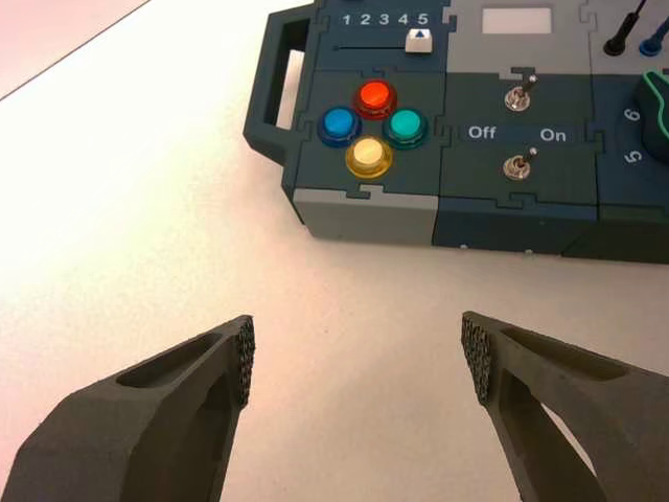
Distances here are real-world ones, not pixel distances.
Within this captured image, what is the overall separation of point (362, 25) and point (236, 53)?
6.95 inches

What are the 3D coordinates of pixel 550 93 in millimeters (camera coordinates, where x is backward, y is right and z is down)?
(-322, 153, -112)

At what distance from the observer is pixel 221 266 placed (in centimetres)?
40.8

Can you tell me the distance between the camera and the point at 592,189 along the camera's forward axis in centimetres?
29.6

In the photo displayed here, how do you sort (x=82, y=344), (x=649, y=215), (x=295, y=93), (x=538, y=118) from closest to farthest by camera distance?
1. (x=649, y=215)
2. (x=538, y=118)
3. (x=82, y=344)
4. (x=295, y=93)

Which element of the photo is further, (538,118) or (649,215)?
(538,118)

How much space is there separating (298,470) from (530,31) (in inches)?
14.88

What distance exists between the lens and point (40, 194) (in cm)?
45.9

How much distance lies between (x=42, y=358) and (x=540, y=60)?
1.587ft

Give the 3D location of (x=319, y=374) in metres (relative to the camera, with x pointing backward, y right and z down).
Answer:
(-0.368, -0.012, 0.101)

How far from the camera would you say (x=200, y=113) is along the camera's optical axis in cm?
46.4

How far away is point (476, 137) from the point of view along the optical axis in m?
0.319

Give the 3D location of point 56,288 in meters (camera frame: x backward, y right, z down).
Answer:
(-0.423, -0.263, 0.035)

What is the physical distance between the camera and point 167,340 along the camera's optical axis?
393 mm

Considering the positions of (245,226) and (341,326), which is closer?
(341,326)

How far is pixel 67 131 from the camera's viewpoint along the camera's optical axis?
48.0 cm

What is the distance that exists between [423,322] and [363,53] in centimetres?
21.9

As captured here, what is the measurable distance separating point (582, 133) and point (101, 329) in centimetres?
41.9

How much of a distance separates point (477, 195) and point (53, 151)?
43.4 cm

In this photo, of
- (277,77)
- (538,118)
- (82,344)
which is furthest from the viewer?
(82,344)

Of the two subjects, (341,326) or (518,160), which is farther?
(341,326)

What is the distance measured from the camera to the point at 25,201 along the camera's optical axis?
45.9 centimetres

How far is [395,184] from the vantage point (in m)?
0.316
